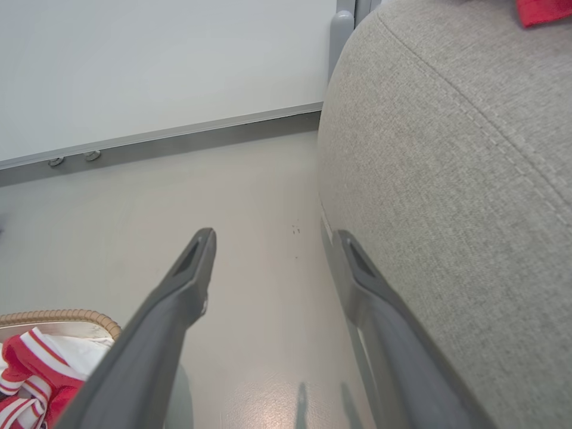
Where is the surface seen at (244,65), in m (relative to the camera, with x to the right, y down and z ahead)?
(-0.074, -0.268, 0.517)

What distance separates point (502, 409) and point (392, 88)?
183mm

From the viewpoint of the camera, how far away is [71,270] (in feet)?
1.571

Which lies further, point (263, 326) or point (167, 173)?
point (167, 173)

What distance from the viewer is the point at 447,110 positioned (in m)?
0.163

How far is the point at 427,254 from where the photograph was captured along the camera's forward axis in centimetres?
15.9

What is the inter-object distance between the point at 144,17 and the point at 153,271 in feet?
1.323

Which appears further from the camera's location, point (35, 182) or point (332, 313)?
point (35, 182)

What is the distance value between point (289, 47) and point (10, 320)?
553mm

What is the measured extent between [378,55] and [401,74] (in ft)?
0.121

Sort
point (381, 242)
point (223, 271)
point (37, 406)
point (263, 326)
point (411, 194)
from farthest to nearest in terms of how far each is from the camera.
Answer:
point (223, 271), point (263, 326), point (37, 406), point (381, 242), point (411, 194)

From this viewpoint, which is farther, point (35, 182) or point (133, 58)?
point (35, 182)

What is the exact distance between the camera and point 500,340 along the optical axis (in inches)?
4.81

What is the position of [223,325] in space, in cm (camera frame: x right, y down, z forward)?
(-8.9, 15.8, 41.2)

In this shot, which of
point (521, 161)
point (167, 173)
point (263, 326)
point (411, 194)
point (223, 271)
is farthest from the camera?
point (167, 173)

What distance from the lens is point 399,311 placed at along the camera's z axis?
0.075 meters

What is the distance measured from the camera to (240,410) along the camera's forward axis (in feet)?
1.146

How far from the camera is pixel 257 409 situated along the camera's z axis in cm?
35.0

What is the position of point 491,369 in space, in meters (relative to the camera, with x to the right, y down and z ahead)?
(0.085, 0.064, 0.125)

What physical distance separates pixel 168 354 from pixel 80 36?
56.2cm

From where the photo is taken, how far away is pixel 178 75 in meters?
0.506

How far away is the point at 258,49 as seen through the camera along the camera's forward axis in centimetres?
50.2

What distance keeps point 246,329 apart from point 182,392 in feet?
0.366
